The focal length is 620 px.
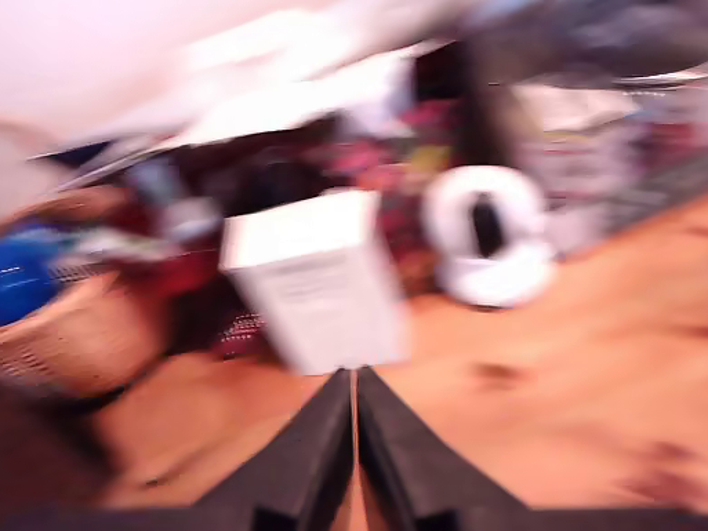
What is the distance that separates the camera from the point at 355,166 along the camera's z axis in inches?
16.29

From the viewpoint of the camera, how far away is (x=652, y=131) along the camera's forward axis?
19.29 inches

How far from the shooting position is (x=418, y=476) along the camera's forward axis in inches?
3.45

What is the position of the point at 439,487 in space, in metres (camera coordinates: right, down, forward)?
(0.011, 0.029, 0.084)

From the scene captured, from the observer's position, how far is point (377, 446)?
99mm

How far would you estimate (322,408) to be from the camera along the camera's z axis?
0.362ft

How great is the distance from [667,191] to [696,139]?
0.154ft

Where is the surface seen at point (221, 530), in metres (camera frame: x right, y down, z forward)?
(-0.012, 0.024, 0.056)

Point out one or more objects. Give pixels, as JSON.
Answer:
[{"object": "basket", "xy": [61, 324]}, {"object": "blue ball", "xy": [8, 279]}]

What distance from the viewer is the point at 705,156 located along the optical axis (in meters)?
0.52

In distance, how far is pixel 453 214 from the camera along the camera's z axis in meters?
0.42

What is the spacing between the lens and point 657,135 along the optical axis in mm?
494

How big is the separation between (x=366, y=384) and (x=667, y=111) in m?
0.45

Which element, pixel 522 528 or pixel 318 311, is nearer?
pixel 522 528

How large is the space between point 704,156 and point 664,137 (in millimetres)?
49
